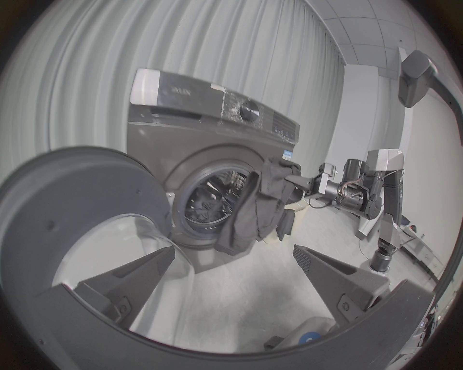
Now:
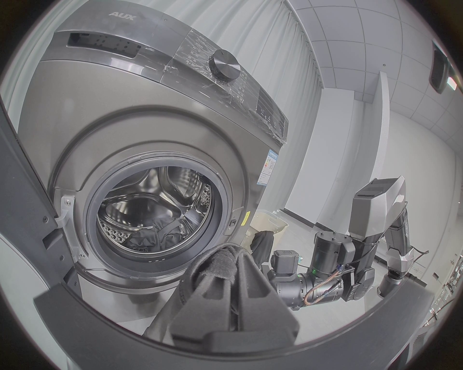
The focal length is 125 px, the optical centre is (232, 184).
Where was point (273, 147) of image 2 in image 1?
[287, 148]
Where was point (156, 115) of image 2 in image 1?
[215, 148]
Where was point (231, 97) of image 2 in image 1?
[255, 128]
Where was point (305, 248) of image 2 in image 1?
[329, 229]
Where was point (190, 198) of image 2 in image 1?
[229, 185]
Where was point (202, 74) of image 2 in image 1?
[237, 122]
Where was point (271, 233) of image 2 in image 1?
[293, 211]
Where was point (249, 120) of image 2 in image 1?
[267, 137]
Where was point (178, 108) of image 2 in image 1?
[226, 143]
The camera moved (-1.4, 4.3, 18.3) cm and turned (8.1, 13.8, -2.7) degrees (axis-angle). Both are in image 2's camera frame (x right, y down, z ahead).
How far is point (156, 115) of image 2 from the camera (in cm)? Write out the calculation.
Same point in image 1: (215, 148)
Lens distortion: too large to triangulate
Estimated depth ≈ 15.2 cm
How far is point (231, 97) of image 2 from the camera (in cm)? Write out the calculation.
Same point in image 1: (255, 128)
Lens distortion: too large to triangulate
Estimated depth ≈ 19.9 cm
